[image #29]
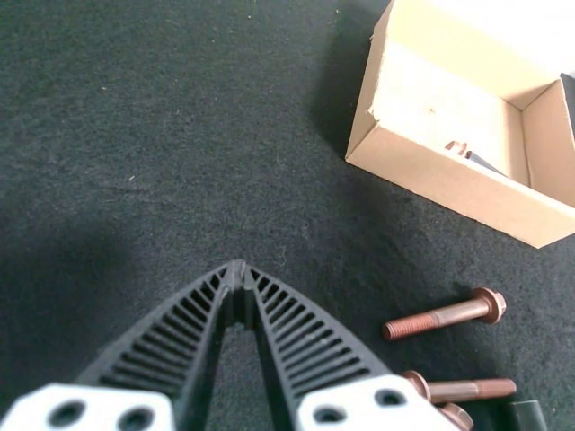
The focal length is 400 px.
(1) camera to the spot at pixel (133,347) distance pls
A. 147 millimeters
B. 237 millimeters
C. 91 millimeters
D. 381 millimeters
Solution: C
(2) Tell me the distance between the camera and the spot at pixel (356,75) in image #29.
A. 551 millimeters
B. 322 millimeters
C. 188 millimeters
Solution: B
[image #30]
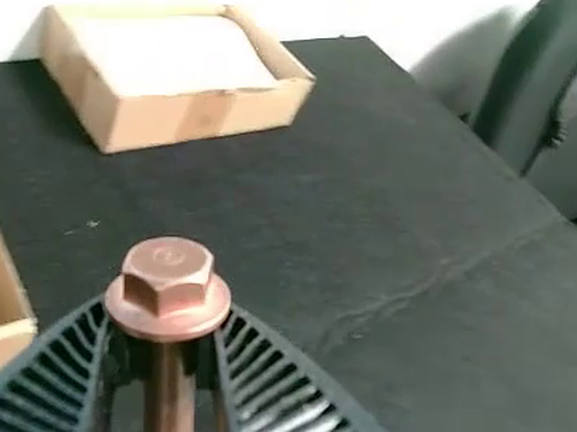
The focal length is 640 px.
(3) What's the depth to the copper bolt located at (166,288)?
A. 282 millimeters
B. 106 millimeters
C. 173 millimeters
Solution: B
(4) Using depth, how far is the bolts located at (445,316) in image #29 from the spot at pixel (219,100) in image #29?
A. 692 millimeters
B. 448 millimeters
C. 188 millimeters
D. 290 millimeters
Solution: C
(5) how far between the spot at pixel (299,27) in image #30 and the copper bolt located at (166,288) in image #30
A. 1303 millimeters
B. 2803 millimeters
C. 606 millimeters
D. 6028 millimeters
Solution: C
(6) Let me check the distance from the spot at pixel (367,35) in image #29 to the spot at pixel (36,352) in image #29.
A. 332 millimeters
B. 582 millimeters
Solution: A
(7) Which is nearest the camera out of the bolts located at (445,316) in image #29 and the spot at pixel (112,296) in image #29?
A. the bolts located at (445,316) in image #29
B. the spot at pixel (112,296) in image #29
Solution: B
